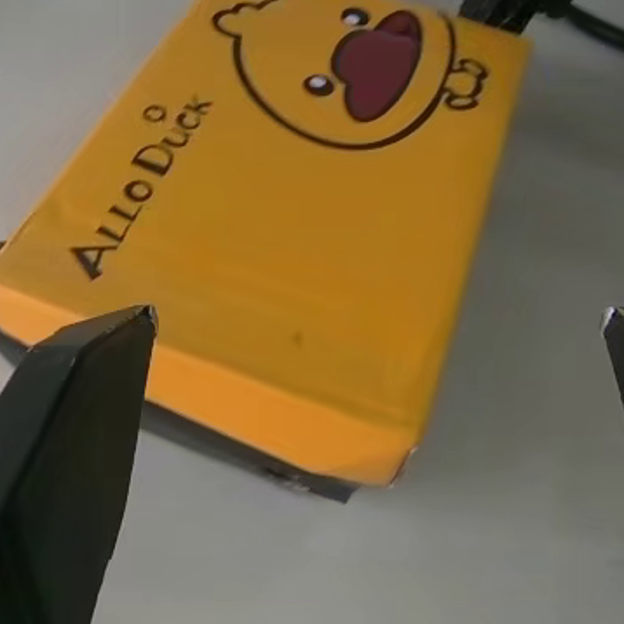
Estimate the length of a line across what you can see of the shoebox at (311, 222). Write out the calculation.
Physical size ~ 12.6 cm
Endpoints: (79, 148), (468, 272)
Apparent size = sqrt((468 - 79)**2 + (272 - 148)**2) = 408 px
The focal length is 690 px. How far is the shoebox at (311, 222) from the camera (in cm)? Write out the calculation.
Depth = focal length * physical size / apparent size = 690 * 12.6 / 408 = 21.3 cm
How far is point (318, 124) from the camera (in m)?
0.232
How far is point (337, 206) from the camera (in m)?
0.215
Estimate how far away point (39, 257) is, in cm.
19.2
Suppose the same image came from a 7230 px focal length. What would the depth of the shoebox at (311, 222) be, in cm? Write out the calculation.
Depth = focal length * physical size / apparent size = 7230 * 12.6 / 408 = 223.3 cm
